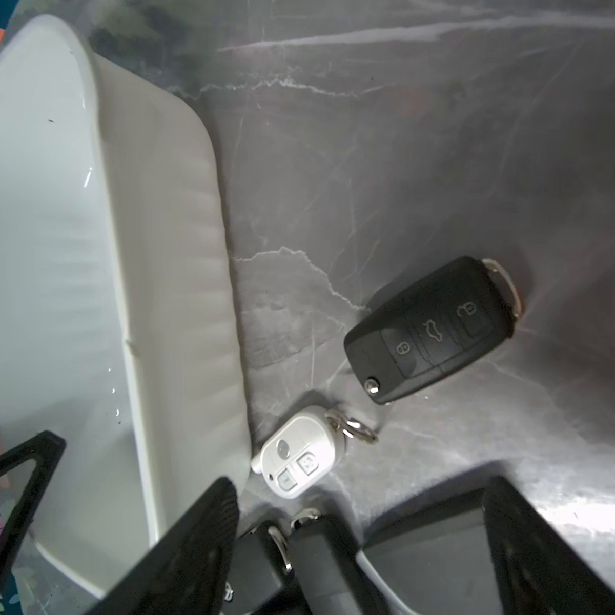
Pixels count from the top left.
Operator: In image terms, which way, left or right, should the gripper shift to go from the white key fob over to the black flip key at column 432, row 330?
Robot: right
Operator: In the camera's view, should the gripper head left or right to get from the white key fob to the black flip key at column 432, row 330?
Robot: right
